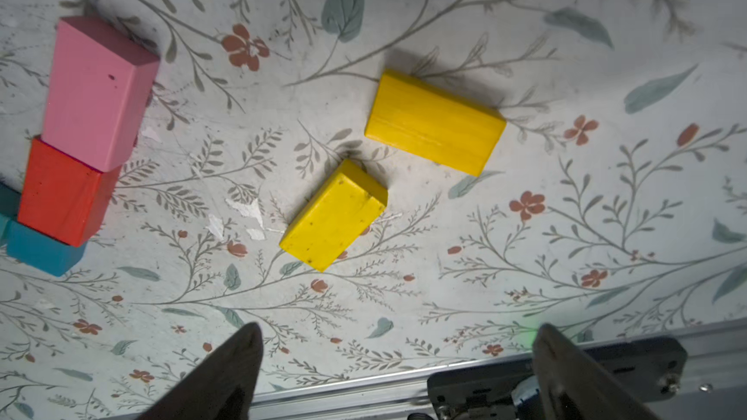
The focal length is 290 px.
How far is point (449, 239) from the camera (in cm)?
18.0
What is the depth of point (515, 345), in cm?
22.8
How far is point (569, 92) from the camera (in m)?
0.139
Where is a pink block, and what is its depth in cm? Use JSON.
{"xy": [102, 77], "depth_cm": 12.2}
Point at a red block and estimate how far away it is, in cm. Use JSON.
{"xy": [67, 192], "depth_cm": 14.9}
